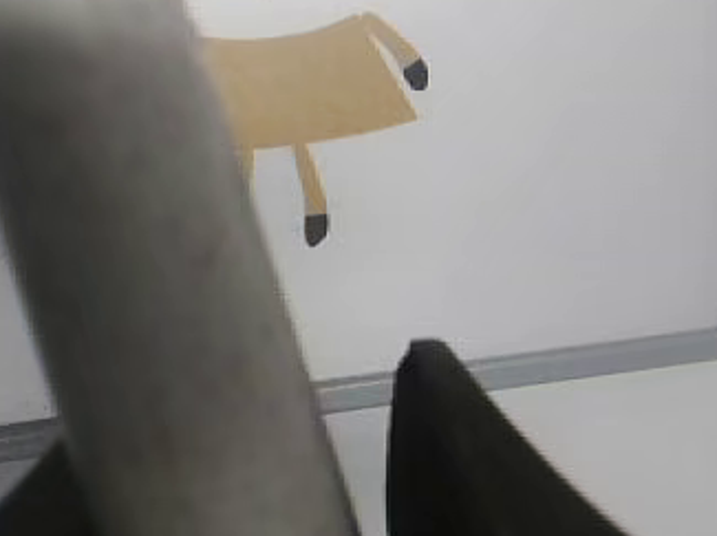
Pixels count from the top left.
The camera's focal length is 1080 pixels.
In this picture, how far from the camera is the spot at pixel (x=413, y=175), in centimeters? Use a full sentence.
From the viewpoint of this photo, the spot at pixel (x=413, y=175) is 23.1 centimeters away.
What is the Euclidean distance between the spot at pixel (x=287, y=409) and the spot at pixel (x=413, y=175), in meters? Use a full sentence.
The real-world distance between the spot at pixel (x=287, y=409) and the spot at pixel (x=413, y=175) is approximately 0.150 meters.
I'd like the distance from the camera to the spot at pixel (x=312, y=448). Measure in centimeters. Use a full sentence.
The distance from the camera to the spot at pixel (x=312, y=448) is 8.7 centimeters.
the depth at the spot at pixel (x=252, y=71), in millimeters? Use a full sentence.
The spot at pixel (x=252, y=71) is at a depth of 218 millimeters.
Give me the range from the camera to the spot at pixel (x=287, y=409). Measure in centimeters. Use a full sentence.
The estimated depth of the spot at pixel (x=287, y=409) from the camera is 8.5 centimeters.
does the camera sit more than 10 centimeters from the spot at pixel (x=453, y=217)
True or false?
True.
